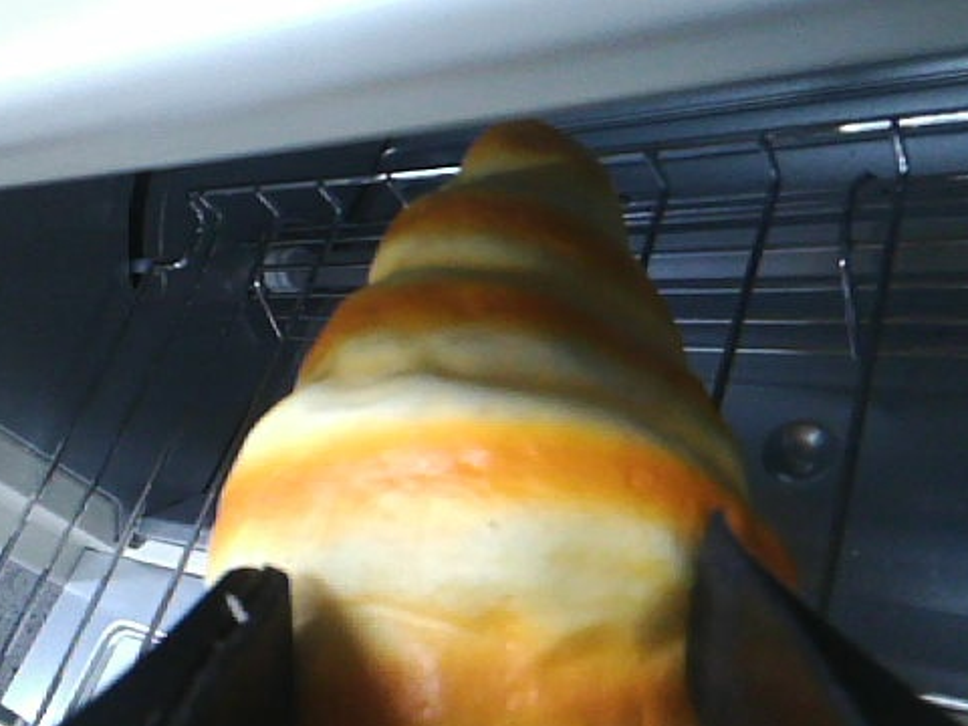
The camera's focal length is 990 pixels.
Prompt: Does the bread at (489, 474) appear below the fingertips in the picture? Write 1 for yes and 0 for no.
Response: 0

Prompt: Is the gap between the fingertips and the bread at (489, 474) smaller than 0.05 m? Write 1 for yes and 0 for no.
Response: 1

